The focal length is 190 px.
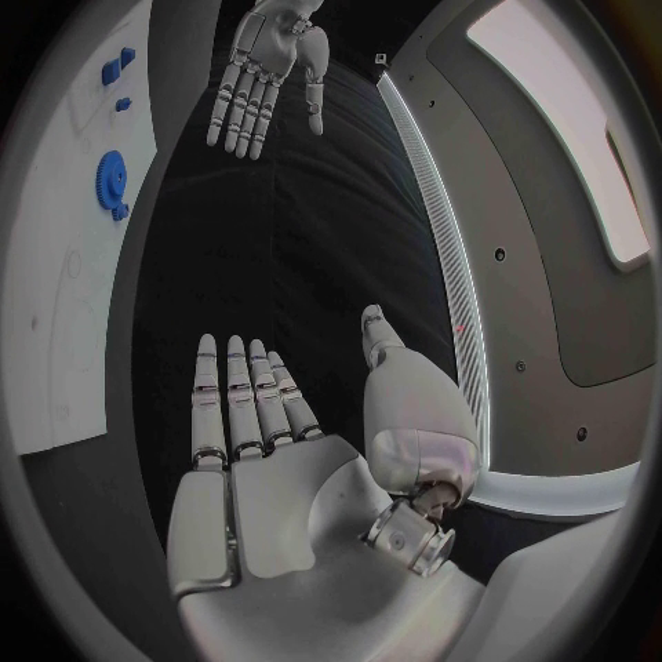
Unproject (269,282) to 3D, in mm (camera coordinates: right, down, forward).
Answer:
(-211, -145, 678)

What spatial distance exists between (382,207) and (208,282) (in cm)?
106.4

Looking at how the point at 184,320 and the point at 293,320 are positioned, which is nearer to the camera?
the point at 184,320

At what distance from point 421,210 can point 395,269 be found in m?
0.764

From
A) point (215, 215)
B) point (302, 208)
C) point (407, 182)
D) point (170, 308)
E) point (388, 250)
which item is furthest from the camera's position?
point (407, 182)

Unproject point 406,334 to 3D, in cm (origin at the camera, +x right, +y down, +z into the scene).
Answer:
(43.3, 1.9, 95.0)

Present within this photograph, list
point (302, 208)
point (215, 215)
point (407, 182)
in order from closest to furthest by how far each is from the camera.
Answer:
point (215, 215), point (302, 208), point (407, 182)

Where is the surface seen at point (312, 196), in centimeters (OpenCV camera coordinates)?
(-6.6, -53.7, 84.7)

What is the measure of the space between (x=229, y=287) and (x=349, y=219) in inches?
26.21

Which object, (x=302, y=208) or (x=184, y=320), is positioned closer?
(x=184, y=320)

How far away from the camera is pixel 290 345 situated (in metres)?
0.673

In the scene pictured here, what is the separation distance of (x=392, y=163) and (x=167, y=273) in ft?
5.670

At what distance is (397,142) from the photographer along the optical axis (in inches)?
59.47

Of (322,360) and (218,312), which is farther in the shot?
(322,360)

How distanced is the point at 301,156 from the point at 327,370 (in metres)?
0.933

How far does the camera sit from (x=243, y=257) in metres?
0.647

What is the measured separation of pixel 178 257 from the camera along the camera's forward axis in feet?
1.741

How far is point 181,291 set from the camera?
20.57 inches

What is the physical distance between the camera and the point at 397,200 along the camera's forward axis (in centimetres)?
119.7

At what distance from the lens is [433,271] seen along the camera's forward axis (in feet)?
3.988

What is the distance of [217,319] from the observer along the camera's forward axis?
569mm

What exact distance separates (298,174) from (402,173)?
1.079 metres

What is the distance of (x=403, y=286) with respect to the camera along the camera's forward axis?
3.331 ft
